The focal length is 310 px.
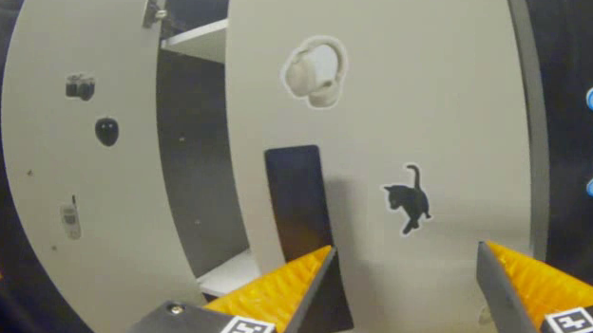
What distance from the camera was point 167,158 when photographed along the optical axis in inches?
18.42

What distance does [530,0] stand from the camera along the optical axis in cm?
41.9

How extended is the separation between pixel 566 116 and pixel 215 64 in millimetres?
763

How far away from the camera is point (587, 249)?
0.492 metres

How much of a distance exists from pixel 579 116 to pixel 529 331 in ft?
2.213

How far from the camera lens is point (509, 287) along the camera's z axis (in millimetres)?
92

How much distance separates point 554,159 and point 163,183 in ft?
2.508

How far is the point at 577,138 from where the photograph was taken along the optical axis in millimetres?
452

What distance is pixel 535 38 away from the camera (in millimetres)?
440

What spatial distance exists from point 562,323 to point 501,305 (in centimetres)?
3.9

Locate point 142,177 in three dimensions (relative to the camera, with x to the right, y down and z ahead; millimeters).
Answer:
(-231, 27, 410)

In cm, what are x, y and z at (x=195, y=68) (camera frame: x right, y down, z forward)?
(-19.8, -18.9, 52.0)

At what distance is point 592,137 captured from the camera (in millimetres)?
433

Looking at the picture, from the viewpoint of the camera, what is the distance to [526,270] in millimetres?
99

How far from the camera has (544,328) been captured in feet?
0.206

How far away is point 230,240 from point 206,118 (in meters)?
0.274

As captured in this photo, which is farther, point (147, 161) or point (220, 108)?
point (220, 108)

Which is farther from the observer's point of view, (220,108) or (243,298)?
(220,108)

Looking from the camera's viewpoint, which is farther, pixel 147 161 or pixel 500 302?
pixel 147 161

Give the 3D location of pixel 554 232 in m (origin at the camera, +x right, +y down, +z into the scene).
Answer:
(0.592, 0.217, 0.527)

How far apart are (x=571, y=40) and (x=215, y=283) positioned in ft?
3.030
